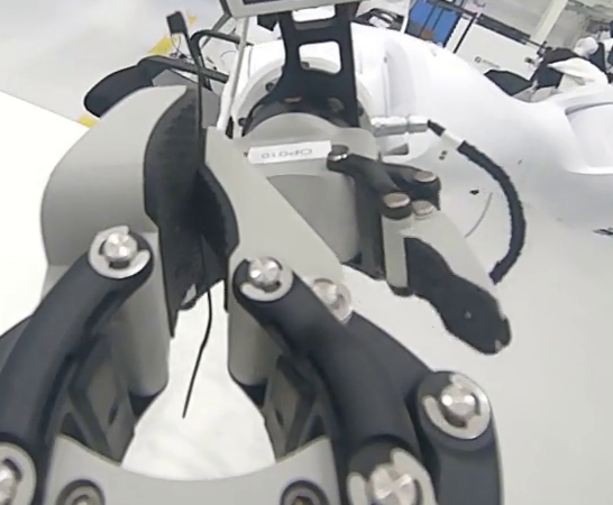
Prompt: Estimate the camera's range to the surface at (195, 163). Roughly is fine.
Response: Approximately 0.12 m.

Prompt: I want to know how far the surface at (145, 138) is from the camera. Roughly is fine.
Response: I'd say 0.10 m.

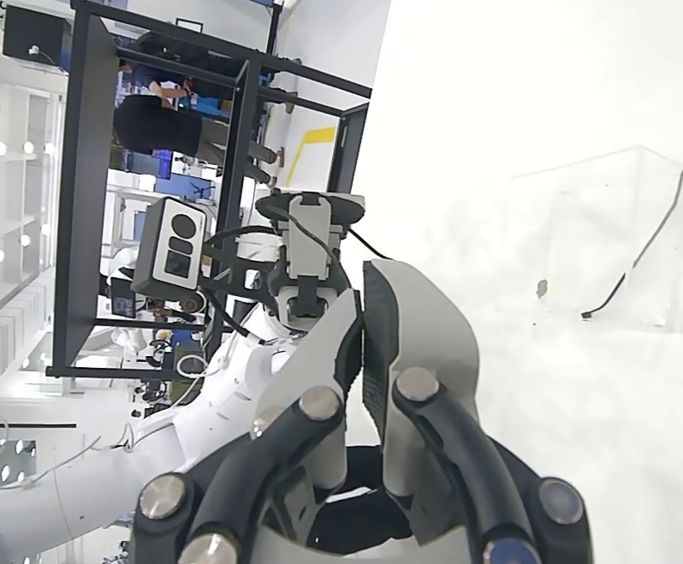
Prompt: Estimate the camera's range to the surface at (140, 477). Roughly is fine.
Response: Approximately 0.47 m.

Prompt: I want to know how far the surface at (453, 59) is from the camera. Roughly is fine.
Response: I'd say 0.42 m.

